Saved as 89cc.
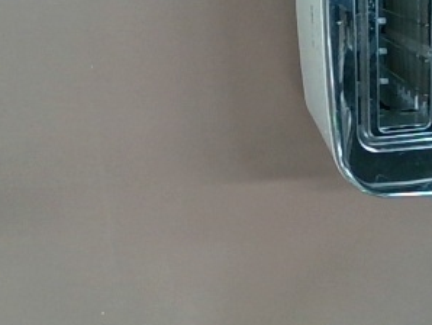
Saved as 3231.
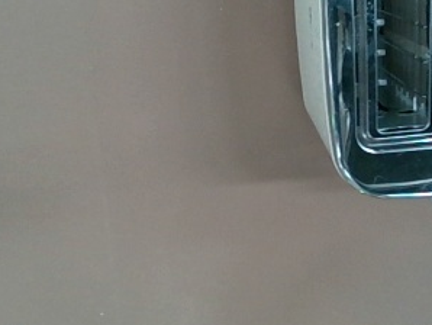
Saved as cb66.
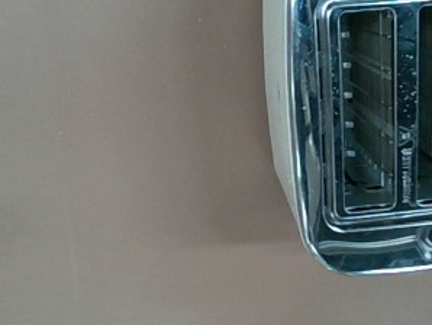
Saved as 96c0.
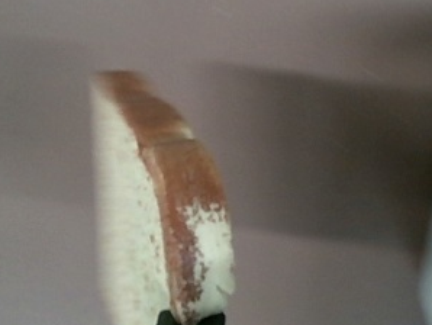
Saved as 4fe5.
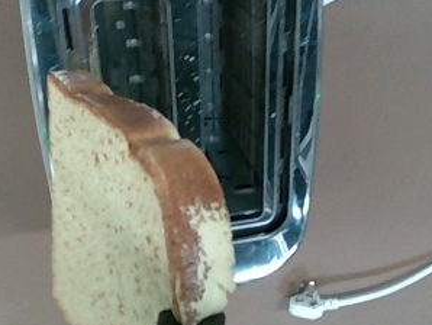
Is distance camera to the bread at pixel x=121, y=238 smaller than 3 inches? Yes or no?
No
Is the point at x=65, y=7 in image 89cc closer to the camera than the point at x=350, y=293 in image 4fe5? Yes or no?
Yes
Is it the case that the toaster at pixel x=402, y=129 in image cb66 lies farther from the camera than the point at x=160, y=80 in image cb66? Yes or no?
No
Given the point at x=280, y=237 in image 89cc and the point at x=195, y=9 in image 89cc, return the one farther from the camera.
point at x=280, y=237 in image 89cc
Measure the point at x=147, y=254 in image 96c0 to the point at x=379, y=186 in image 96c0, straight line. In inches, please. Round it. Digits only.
10
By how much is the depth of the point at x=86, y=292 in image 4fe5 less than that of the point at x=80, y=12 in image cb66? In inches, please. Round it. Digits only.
11
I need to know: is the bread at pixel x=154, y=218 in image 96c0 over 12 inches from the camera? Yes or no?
No
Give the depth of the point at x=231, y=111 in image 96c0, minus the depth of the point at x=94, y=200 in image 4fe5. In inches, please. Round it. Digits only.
7
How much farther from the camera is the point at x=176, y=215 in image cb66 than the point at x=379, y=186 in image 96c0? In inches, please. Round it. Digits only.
8
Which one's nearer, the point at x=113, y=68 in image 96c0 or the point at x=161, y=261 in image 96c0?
point at x=161, y=261 in image 96c0
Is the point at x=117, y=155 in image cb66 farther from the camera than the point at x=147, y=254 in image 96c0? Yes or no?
Yes
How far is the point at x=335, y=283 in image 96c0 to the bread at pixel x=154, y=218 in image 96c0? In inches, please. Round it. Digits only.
12
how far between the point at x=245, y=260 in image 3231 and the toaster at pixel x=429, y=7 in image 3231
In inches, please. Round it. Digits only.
14
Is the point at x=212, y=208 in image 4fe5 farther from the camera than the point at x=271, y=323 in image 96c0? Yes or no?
No
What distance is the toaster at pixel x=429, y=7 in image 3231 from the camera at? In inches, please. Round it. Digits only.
14
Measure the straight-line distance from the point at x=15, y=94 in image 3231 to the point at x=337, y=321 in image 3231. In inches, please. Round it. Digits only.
17
